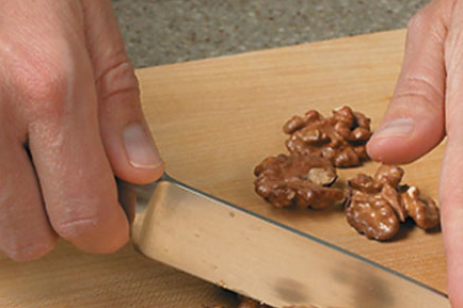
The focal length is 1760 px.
Prompt: Please report the distance between the lens and the chef's knife. Use cm. Round it. Answer in JSON.
Response: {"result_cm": 58}

Prompt: Please report the distance between the lens and the pile of walnuts seen at <322, 182>. Use cm. Round it. Answer in JSON.
Response: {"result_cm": 64}

Prompt: Please report the distance between the lens and the spot at pixel <136, 189>. Use cm. Round it. Answer in JSON.
Response: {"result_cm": 57}

Prompt: Please report the distance between the lens and the spot at pixel <282, 91>. Use cm. Round it. Answer in JSON.
Response: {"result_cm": 71}

Prompt: Please report the distance between the lens and the spot at pixel <357, 114>. Use cm. Round it. Answer in JSON.
Response: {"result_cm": 69}

